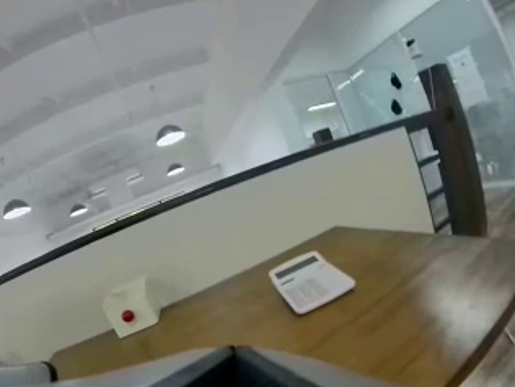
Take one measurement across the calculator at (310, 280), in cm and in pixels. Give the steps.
Physical span ≈ 12.3 cm
Edges: (281, 295), (337, 267)
Span in the image = √((337 − 281)² + (295 − 267)²) = 63 px
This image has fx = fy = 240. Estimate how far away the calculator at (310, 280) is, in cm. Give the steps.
Distance from the camera = focal length × physical span / span in the image = 240 × 12.3 / 63 = 46.9 cm
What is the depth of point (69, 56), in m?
2.316
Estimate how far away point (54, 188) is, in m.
4.435
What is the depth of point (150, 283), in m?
0.668
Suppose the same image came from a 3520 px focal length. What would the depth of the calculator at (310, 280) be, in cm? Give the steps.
Distance from the camera = focal length × physical span / span in the image = 3520 × 12.3 / 63 = 687.2 cm
